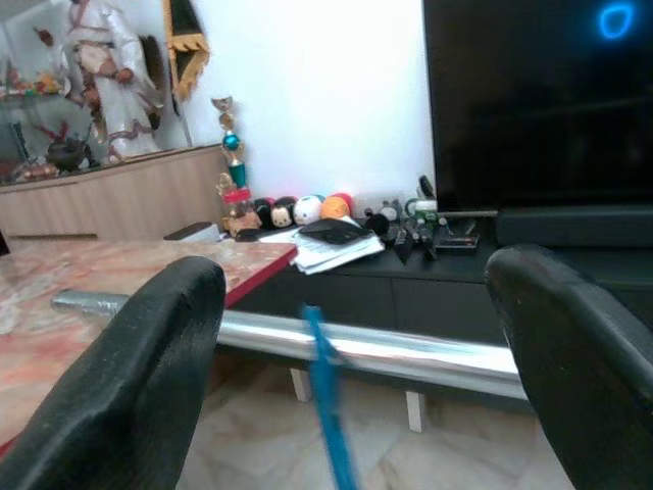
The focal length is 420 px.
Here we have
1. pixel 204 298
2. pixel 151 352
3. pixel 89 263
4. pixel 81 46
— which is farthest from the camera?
pixel 81 46

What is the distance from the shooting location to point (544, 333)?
0.257 ft

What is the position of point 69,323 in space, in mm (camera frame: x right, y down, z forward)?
(-365, 110, 572)

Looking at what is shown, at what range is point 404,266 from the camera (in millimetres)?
949

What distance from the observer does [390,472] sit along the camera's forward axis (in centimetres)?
106.9

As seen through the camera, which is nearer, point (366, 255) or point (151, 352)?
point (151, 352)

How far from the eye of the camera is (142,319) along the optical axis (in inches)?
2.69

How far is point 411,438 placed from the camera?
116.3 cm

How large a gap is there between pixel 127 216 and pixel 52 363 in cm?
86.1

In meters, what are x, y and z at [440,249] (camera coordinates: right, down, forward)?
(0.263, 0.013, 1.002)

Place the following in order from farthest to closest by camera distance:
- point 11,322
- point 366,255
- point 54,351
point 366,255 → point 11,322 → point 54,351

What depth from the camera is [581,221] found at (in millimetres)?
865

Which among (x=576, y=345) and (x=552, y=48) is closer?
(x=576, y=345)

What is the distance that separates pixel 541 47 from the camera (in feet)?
2.891

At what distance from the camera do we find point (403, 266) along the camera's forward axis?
950 millimetres

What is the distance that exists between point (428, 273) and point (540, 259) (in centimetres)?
83.7

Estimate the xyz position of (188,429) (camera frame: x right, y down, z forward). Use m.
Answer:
(-0.027, 0.035, 0.077)

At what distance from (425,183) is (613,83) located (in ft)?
1.603

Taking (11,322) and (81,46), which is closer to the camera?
(11,322)

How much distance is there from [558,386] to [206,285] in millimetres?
72

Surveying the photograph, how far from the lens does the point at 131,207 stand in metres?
1.256

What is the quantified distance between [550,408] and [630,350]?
2.6cm

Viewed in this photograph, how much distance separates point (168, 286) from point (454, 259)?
91.3 cm
